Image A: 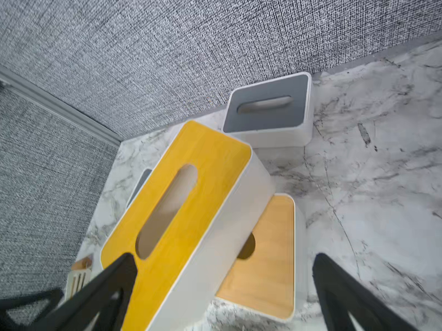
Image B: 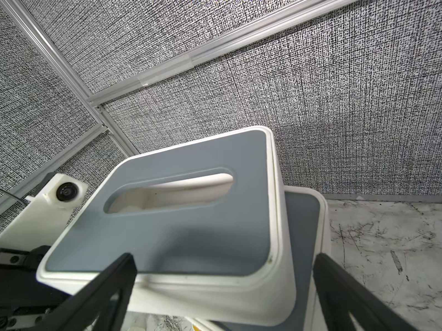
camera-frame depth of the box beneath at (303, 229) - 0.147m.
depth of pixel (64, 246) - 0.151m.
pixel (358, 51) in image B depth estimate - 0.351m.
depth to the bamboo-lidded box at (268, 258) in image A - 0.225m.
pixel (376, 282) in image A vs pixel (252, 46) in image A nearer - Pixel (376, 282) in image A.
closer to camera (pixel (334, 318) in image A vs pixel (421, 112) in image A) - Pixel (334, 318) in image A.
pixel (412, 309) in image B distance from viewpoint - 0.343m.
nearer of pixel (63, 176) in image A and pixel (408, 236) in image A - Pixel (408, 236) in image A.
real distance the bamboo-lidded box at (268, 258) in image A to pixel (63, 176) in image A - 0.779m.
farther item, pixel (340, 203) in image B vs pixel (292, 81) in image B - Pixel (340, 203) in image B.
